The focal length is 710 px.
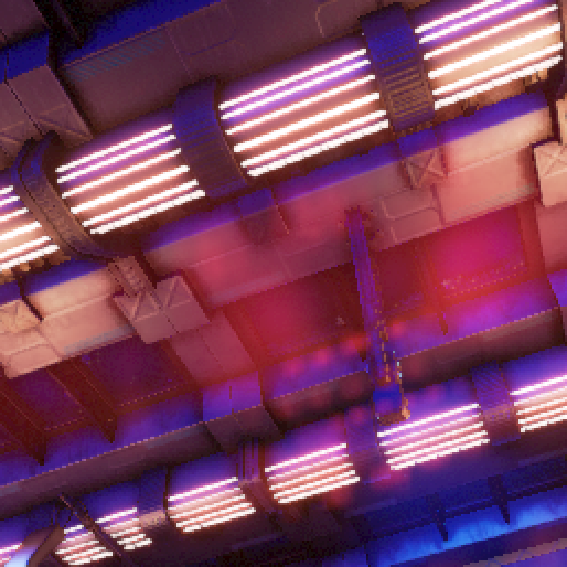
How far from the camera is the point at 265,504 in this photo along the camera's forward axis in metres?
9.63

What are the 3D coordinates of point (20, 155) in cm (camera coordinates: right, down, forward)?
(-237, -110, 721)

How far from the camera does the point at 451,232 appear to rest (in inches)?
358

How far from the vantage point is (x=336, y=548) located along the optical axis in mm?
12390

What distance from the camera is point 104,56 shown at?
724 centimetres

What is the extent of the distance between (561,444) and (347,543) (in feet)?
14.4

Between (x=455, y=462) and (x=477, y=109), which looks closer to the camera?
(x=477, y=109)

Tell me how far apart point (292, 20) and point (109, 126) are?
208 cm

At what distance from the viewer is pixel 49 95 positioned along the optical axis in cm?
731

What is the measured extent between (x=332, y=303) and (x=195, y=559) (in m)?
5.37

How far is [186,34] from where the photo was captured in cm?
712

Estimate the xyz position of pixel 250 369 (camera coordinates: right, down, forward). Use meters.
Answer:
(-0.42, 1.26, 9.94)

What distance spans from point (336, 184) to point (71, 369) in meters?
4.59

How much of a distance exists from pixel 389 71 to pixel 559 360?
15.6ft

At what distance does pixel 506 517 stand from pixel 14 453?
8.08m

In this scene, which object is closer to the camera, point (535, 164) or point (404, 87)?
point (404, 87)

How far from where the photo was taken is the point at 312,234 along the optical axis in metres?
8.28

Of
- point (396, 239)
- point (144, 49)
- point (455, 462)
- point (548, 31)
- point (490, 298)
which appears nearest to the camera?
point (548, 31)

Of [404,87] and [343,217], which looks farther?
[343,217]

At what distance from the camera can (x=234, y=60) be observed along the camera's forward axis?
23.8 ft

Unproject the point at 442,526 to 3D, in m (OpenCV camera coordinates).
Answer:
(2.84, 4.33, 11.77)

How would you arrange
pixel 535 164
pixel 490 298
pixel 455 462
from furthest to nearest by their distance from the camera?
pixel 455 462 > pixel 490 298 > pixel 535 164

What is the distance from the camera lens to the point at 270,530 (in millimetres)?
11371
